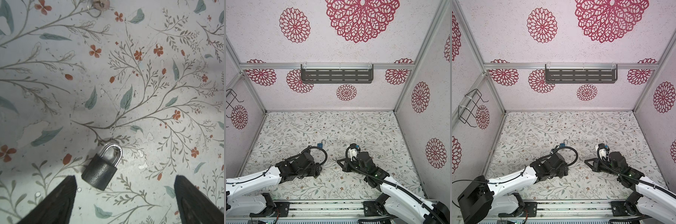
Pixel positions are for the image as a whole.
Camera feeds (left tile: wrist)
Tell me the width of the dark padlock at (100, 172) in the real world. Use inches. roughly 1.2in
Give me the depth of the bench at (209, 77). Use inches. roughly 9.0in
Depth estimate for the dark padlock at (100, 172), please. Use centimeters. roughly 14.1cm
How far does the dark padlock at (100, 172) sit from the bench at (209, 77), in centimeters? roughly 23.5cm
